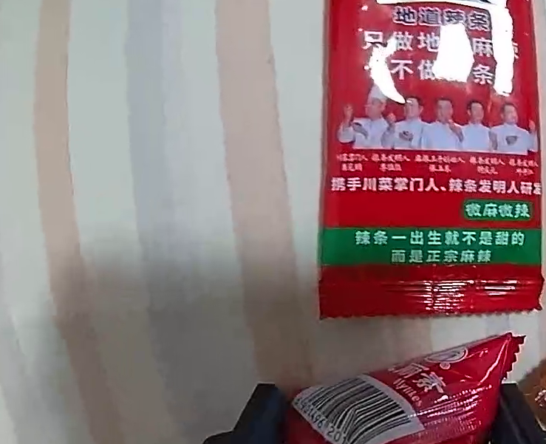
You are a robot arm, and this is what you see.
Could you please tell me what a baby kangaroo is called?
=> A joey
How long would a straight line from the striped table located at 86,140 to the spot at 6,146 be?
=> approx. 25 millimeters
Find the distance between the striped table located at 86,140 and the camera.
=> approx. 97 millimeters
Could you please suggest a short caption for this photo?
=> Gripper holding a packet over stripes
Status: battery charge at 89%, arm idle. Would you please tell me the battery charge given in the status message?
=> 89%
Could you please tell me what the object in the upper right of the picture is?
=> It is a red snack packet with Chinese writing on it.
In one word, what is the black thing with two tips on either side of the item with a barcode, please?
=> Gripper
